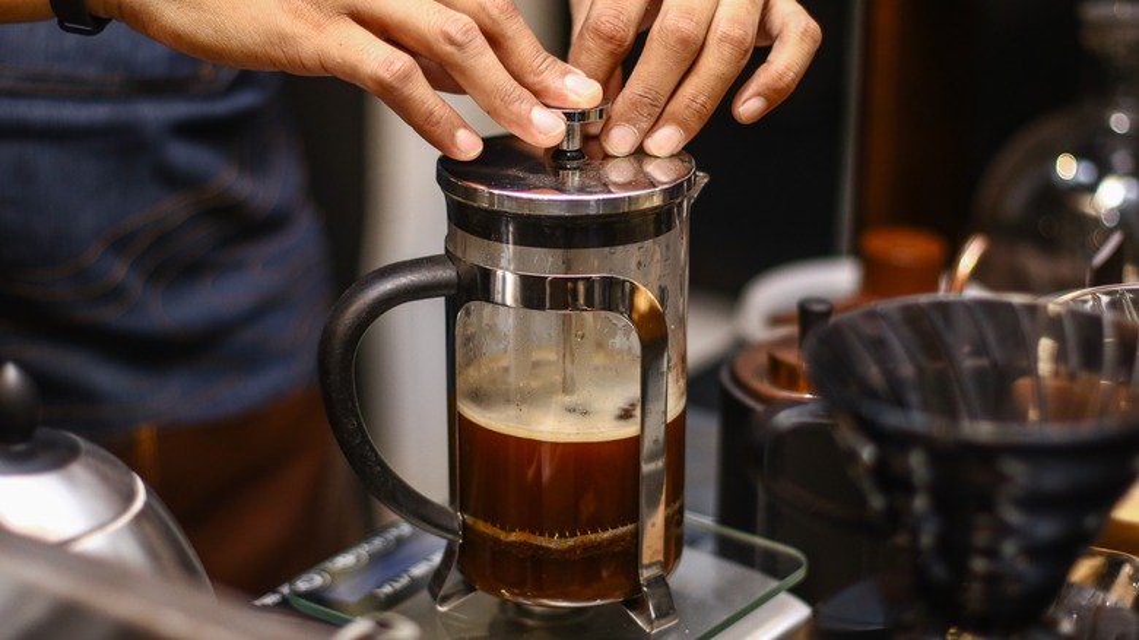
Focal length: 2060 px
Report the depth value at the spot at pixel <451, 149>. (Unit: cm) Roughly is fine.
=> It's roughly 80 centimetres from the lens.
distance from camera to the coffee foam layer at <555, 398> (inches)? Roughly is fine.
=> Approximately 31 inches.
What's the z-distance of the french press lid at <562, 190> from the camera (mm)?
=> 760 millimetres, roughly.
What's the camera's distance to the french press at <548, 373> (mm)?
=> Close to 789 millimetres.
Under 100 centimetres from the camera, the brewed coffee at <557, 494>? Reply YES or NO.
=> YES.
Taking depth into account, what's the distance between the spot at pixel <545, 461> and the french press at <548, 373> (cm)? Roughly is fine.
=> approx 3 centimetres
